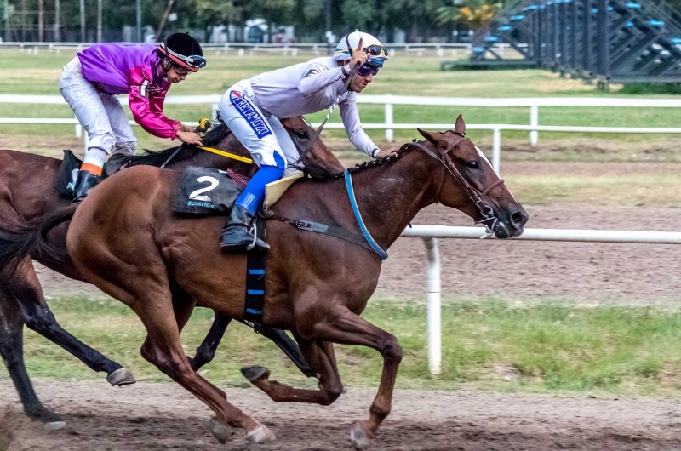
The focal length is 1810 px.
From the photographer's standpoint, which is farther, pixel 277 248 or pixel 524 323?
pixel 524 323

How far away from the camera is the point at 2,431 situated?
369 inches

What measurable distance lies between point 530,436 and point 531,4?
207 feet

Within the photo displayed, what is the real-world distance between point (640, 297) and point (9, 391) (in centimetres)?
474

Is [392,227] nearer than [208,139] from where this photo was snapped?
Yes

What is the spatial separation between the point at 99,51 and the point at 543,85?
38968mm

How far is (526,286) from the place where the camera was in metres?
13.8

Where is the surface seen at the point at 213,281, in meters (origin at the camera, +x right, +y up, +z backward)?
(-0.62, -0.27, -8.87)

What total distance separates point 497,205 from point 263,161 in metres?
1.32

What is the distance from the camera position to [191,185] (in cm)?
898

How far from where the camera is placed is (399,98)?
2705 cm

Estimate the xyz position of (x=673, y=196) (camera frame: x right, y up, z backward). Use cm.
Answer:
(373, 32, -2028)

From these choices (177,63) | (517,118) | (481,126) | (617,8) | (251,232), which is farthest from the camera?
(617,8)

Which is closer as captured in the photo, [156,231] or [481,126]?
[156,231]

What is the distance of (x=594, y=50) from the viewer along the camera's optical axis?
48875 mm

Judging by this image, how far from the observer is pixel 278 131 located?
1038cm

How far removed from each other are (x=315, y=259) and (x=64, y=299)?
5.29 meters

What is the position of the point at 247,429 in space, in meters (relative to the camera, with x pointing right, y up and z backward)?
(-0.45, -0.99, -8.77)

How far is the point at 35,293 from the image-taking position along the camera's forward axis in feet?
33.7

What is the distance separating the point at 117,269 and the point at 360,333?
138cm

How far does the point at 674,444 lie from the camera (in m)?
8.73

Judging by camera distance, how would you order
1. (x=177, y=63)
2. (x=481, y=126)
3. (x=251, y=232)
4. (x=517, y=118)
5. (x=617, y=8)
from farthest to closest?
(x=617, y=8) > (x=517, y=118) > (x=481, y=126) > (x=177, y=63) > (x=251, y=232)

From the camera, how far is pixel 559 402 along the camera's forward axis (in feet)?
33.1
